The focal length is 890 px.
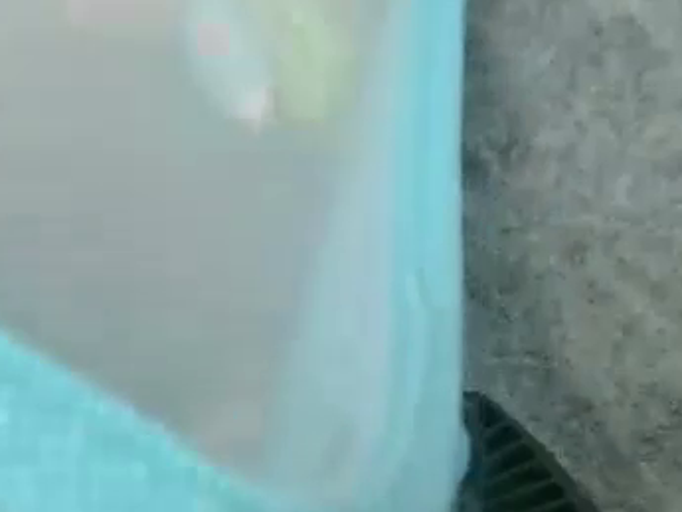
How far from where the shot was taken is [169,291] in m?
0.15

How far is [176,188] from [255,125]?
20 millimetres

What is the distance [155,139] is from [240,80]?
2.0cm

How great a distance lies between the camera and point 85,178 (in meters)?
0.16

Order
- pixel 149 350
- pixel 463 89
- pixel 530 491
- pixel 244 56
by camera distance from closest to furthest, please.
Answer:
pixel 530 491, pixel 149 350, pixel 244 56, pixel 463 89

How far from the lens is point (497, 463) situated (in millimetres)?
109

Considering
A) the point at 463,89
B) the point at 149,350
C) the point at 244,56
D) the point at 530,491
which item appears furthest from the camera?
the point at 463,89

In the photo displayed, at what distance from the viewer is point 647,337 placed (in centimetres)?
19.0

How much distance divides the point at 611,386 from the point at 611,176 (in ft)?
0.15

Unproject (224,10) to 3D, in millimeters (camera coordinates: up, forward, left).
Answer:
(49, 179, 23)

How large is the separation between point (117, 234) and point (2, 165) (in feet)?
0.08

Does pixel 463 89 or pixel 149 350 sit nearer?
pixel 149 350

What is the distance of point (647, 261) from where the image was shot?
197 millimetres

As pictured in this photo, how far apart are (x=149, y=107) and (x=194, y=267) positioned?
0.04m

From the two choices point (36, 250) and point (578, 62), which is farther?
point (578, 62)

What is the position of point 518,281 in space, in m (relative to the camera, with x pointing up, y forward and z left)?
(-0.005, 0.188, -0.036)

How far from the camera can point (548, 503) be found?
10.1 centimetres

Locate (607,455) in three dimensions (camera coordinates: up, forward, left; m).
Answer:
(-0.039, 0.179, -0.051)

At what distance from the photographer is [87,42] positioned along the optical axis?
0.17 metres

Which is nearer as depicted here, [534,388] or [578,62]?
[534,388]

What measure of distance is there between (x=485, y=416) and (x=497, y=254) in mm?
75

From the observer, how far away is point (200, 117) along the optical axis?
169 mm

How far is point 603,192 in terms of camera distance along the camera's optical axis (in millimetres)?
200
